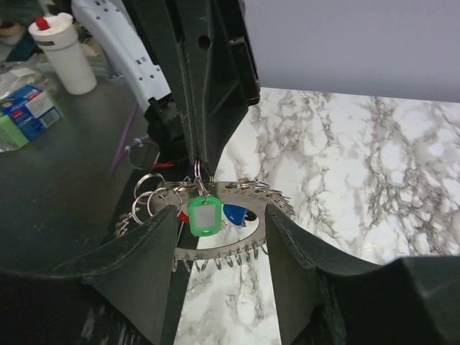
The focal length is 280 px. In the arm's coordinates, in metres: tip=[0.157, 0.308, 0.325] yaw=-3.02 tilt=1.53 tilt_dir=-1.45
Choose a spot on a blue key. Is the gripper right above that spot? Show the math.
Blue key: at (235, 213)
Where the gripper would land: (225, 324)
Offset right in the picture ≈ 0.010 m
Offset up in the picture ≈ 0.030 m
Picture right, in the arm's axes = (cos(yaw), sin(yaw)) = (cos(-3.02), sin(-3.02)) = (-0.993, -0.121)
Picture up, in the arm's axes = (-sin(yaw), cos(yaw)) = (0.121, -0.993)
Move = offset right · picture right + offset up · picture up = 0.010 · (-0.993, -0.121) + 0.030 · (0.121, -0.993) = (-0.006, -0.031) m
Target = tip + move = (0.157, 0.308) + (-0.006, -0.031) = (0.151, 0.277) m
Distance to move = √((-0.006)² + (-0.031)²) = 0.032 m
Lined up (within 0.02 m)? 0.032 ≥ 0.02, so no
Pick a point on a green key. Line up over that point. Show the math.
Green key: at (205, 208)
Where the gripper would land: (225, 324)
Offset right in the picture ≈ -0.010 m
Offset up in the picture ≈ 0.016 m
Picture right, in the arm's axes = (cos(yaw), sin(yaw)) = (cos(-3.02), sin(-3.02)) = (-0.993, -0.121)
Picture up, in the arm's axes = (-sin(yaw), cos(yaw)) = (0.121, -0.993)
Move = offset right · picture right + offset up · picture up = -0.010 · (-0.993, -0.121) + 0.016 · (0.121, -0.993) = (0.012, -0.015) m
Target = tip + move = (0.157, 0.308) + (0.012, -0.015) = (0.169, 0.293) m
Distance to move = √(0.012² + (-0.015)²) = 0.019 m
Already lined up (within 0.02 m)? 0.019 < 0.02, so yes
